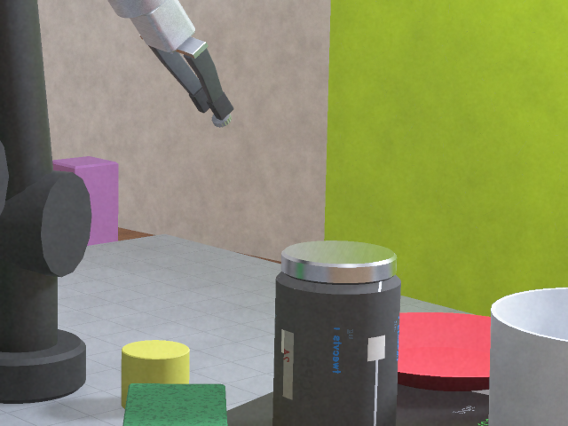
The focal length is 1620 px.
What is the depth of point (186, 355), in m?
1.22
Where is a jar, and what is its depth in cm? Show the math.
Location: (336, 335)
Opposite edges: (274, 332), (398, 335)
Apparent span = √((398 - 274)² + (335 - 332)²) = 124 px
Real span ≈ 8.8 cm
Distance = focal length × real span / apparent span = 1620 × 8.8 / 124 = 115.0 cm
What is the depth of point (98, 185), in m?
3.23
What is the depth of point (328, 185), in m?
2.04
